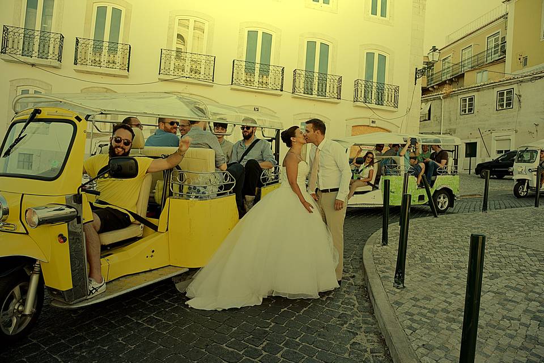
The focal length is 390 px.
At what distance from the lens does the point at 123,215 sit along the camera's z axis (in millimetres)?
4039

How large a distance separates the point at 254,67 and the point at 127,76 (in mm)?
5385

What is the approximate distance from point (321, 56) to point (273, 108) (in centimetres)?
353

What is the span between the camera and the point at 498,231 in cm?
789

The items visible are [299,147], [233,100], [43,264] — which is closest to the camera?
[43,264]

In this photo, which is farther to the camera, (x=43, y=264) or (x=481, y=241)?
(x=43, y=264)

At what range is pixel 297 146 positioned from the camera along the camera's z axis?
4.73 m

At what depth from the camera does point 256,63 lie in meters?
17.3

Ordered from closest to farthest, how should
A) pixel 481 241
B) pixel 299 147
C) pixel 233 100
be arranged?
1. pixel 481 241
2. pixel 299 147
3. pixel 233 100

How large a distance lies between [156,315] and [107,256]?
755 millimetres

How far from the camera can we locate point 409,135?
35.7 ft

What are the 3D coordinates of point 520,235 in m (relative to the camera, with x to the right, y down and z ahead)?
(4.86, 1.05, 7.61)

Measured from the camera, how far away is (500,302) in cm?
423

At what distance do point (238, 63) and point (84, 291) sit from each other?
15.0 meters

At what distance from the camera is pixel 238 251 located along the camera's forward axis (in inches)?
168

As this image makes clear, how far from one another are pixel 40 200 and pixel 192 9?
15.1m

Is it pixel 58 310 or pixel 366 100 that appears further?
pixel 366 100

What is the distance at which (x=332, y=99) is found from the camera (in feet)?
61.1

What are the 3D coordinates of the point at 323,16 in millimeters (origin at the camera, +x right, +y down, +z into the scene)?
(2436, -7845, 18484)

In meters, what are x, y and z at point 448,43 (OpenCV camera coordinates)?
(17.87, -13.91, 39.41)

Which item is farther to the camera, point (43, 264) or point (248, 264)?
point (248, 264)

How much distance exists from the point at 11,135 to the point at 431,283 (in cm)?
483

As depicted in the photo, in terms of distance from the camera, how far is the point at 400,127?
2048 cm
